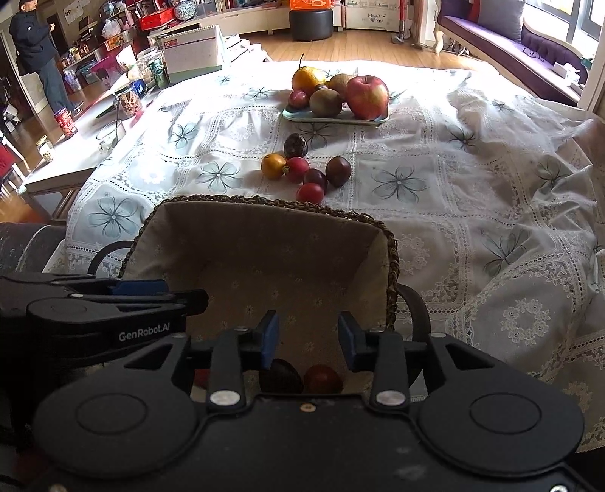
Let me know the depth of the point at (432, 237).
30.2 centimetres.
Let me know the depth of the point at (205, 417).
4.9 centimetres.
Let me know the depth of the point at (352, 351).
9.3 centimetres.
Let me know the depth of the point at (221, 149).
45.4 centimetres.
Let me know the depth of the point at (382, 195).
36.7 centimetres.
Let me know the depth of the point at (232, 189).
40.5 centimetres.
